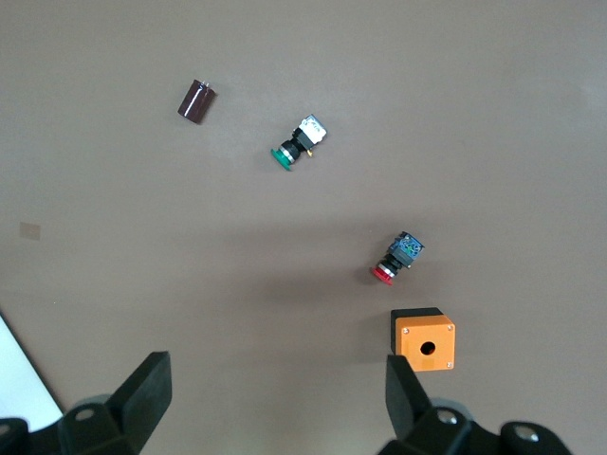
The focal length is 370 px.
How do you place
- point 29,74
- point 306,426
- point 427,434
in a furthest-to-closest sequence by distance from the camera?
point 306,426 > point 29,74 > point 427,434

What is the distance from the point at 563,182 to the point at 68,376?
0.833m

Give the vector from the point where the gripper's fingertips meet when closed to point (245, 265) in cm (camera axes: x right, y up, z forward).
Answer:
(-8.2, 0.3, 39.7)

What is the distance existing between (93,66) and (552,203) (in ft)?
2.280

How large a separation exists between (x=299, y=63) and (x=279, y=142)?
0.364 ft

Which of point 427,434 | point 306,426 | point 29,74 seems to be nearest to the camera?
point 427,434

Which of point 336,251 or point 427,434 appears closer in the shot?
point 427,434

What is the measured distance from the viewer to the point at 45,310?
56.8 centimetres

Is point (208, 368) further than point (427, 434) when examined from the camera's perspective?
Yes

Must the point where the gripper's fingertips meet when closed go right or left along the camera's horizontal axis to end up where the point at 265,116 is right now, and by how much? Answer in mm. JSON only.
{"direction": "left", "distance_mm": 47}

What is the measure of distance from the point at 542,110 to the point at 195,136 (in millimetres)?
502

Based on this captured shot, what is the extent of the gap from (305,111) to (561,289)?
485mm

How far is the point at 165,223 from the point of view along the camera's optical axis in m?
0.546

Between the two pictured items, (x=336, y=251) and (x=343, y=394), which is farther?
(x=343, y=394)

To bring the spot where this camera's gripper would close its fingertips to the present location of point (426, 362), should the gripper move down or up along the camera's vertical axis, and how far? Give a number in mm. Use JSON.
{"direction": "down", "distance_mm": 133}

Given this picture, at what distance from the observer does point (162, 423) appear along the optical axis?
1.998 feet

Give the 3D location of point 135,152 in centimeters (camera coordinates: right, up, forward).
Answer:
(-24.6, 11.1, 52.6)

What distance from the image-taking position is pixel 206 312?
1.881 ft

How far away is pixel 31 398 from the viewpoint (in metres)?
0.577

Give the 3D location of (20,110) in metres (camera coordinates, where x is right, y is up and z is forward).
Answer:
(-0.403, 0.167, 0.513)

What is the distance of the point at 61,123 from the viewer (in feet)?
1.697

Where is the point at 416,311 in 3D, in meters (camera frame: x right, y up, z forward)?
(0.172, -0.128, 0.569)

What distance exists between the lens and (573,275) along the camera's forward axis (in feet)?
1.876

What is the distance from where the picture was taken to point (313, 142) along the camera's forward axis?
0.502 m

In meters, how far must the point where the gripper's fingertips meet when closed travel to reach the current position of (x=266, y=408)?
0.506

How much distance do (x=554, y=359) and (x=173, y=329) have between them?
24.47 inches

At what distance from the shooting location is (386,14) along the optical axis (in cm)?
49.8
